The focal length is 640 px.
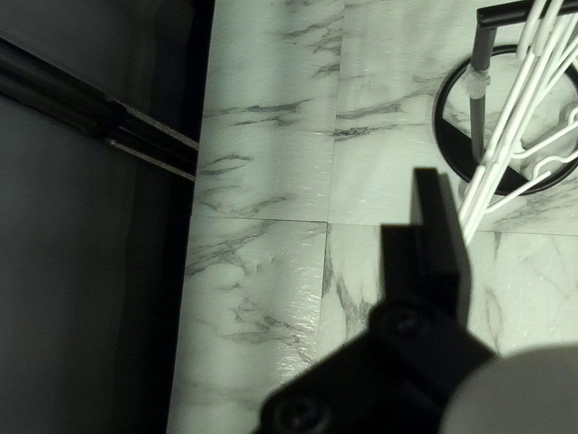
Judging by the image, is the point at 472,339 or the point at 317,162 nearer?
the point at 472,339

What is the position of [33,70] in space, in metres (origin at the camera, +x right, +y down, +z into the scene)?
(-0.240, -0.139, 0.653)

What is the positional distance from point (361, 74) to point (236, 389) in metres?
0.361

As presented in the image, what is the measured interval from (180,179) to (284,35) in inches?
11.05

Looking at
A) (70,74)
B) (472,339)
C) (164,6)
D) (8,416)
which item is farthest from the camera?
(164,6)

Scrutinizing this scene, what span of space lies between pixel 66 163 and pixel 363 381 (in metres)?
0.681

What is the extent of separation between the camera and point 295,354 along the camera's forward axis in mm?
690

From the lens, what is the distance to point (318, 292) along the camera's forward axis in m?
0.693

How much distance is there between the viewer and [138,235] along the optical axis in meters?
0.856

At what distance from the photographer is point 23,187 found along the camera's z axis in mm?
669

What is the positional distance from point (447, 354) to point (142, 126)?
78.5cm

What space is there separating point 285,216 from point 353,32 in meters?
0.217

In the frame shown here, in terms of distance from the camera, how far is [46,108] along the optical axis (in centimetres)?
69.3

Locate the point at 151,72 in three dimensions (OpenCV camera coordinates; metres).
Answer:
(-0.173, -0.184, 0.862)

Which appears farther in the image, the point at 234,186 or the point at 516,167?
the point at 234,186

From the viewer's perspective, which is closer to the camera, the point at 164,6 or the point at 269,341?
the point at 269,341

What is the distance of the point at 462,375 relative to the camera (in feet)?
0.306

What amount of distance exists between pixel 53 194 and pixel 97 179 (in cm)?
7.9

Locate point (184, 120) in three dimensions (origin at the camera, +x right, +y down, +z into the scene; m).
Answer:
(-0.144, -0.135, 0.942)

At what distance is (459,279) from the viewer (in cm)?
11.2

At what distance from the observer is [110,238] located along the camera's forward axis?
807mm

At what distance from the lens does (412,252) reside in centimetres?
12.9

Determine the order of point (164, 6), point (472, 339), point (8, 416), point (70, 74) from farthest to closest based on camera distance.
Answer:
point (164, 6)
point (70, 74)
point (8, 416)
point (472, 339)
